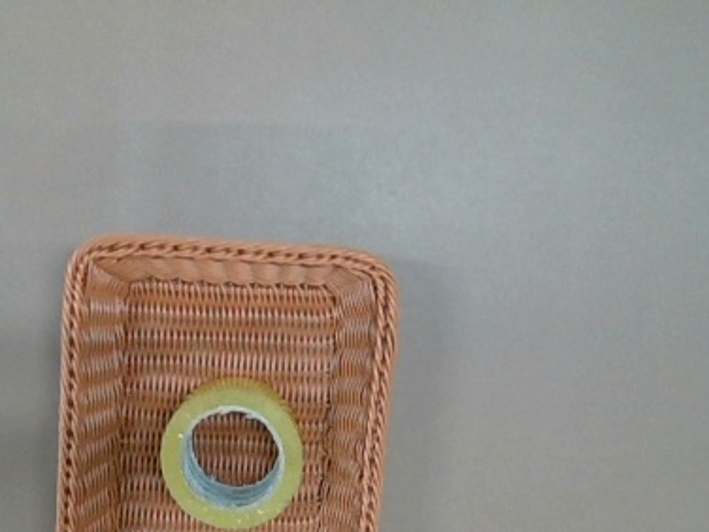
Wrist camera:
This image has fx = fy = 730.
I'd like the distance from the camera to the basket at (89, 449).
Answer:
531 mm
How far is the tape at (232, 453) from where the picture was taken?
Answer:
583 mm
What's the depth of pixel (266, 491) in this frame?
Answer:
544 mm
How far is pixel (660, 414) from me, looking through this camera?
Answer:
624 mm
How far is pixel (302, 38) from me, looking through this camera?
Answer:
583 mm
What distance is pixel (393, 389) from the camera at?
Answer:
596 mm
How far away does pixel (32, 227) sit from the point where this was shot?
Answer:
560 mm
